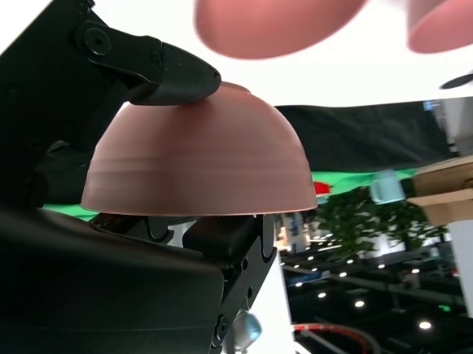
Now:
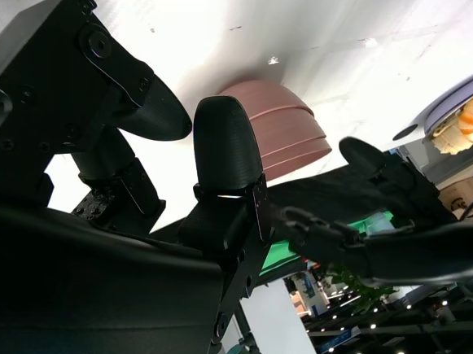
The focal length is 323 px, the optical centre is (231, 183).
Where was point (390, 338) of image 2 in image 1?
[355, 288]
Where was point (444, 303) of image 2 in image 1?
[415, 271]
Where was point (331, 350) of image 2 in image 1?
[299, 285]
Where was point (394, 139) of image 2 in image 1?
[441, 87]
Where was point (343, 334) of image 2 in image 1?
[313, 274]
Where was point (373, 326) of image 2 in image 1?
[343, 274]
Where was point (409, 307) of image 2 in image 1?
[381, 266]
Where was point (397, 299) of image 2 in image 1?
[373, 257]
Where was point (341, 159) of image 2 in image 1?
[372, 95]
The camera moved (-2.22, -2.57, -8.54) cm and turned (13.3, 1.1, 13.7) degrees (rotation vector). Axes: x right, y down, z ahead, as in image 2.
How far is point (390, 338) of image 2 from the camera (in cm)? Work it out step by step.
Match in image 1: (355, 288)
Lens distortion: small
With the camera's turn undone = (355, 288) rotated by (-13.3, -1.1, -13.7) degrees = (392, 341)
Parallax in y = 341 − 338 = 3 px, too small to triangulate
Depth by eye ≈ 486.5 cm
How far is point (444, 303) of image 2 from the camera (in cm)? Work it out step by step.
Match in image 1: (415, 271)
Lens distortion: small
With the camera's turn undone = (415, 271) rotated by (-13.3, -1.1, -13.7) degrees = (447, 305)
Parallax in x = 447 − 444 = 3 px, too small to triangulate
Depth by eye ≈ 463.0 cm
